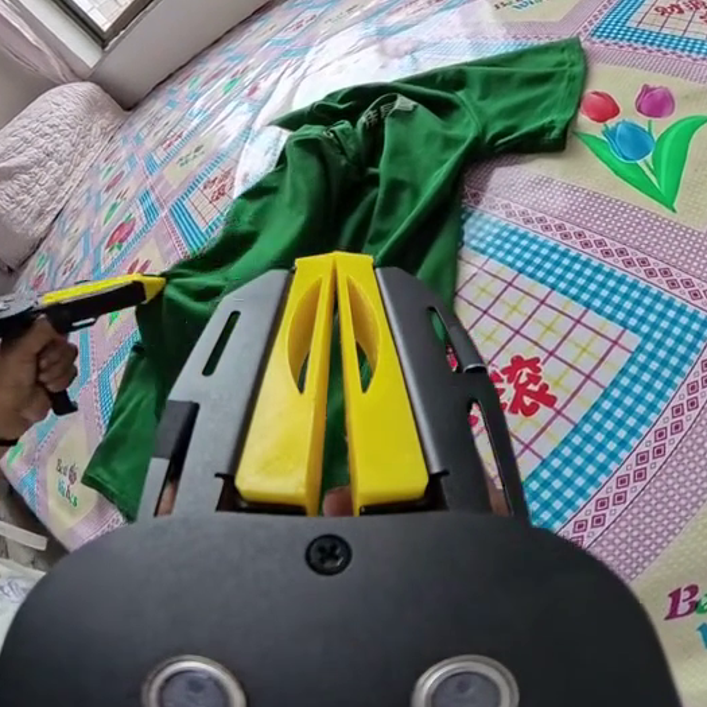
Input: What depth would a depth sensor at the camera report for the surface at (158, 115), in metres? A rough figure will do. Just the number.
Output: 1.21
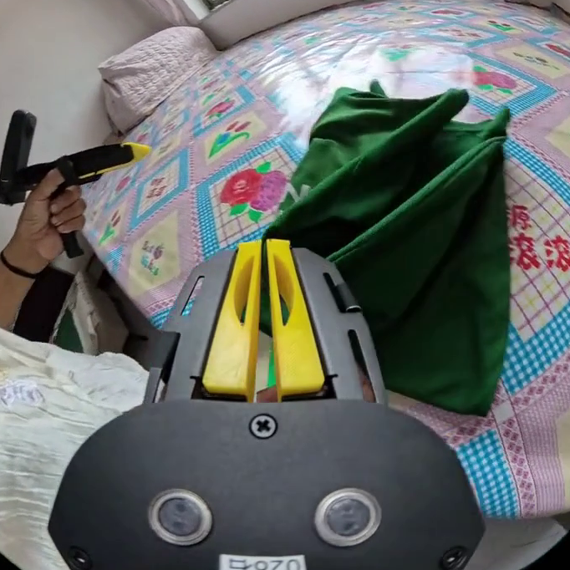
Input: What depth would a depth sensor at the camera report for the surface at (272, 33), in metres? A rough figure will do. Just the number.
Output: 0.97
